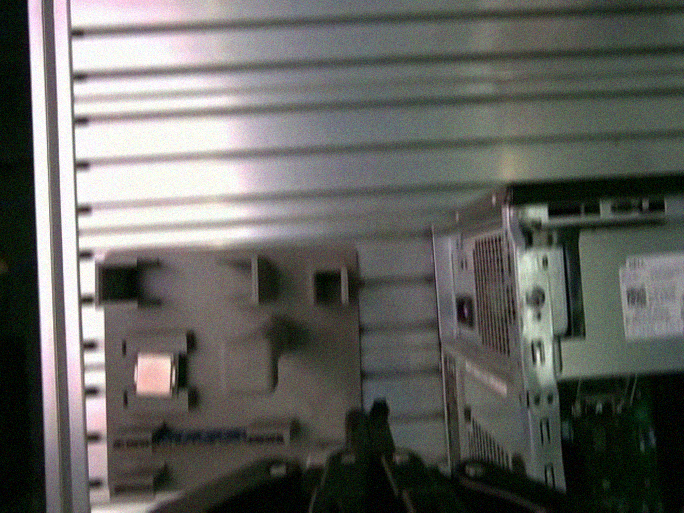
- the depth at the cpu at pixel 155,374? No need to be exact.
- Approximately 35 centimetres
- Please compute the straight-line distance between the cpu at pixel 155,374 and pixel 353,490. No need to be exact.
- Approximately 30 centimetres
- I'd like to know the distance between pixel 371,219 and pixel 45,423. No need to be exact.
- Approximately 34 centimetres
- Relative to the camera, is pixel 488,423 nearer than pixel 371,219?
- Yes
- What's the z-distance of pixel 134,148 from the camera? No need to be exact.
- Approximately 38 centimetres
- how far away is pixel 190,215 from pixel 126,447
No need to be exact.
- Approximately 20 centimetres
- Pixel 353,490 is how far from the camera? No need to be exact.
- Approximately 9 centimetres
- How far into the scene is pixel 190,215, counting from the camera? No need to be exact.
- Approximately 38 centimetres
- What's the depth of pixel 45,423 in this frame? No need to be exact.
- Approximately 37 centimetres
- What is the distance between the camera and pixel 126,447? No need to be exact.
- Approximately 34 centimetres
